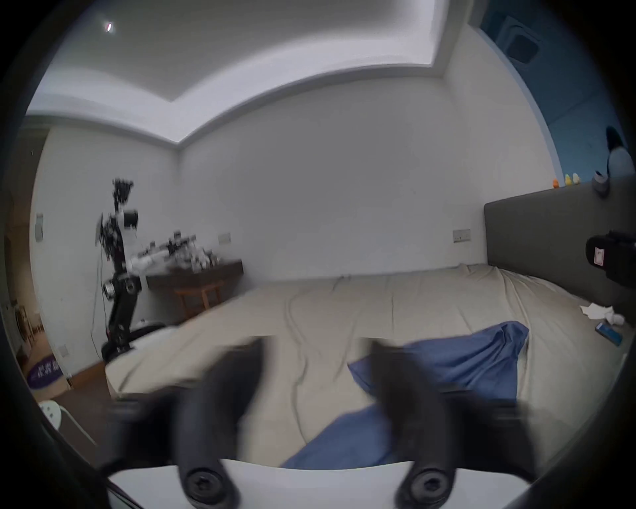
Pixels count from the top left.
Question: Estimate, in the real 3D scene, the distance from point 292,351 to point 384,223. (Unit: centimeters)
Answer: About 117 centimetres.

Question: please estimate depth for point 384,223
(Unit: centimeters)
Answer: The depth is 140 centimetres.

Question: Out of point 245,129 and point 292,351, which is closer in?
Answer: Point 292,351 is closest.

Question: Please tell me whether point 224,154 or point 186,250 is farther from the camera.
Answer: I'd go with point 224,154.

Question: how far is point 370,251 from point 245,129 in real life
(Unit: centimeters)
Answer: 173 centimetres

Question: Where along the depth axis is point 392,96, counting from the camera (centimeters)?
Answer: Somewhere near 121 centimetres.

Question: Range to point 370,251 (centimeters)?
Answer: 145 centimetres from the camera.

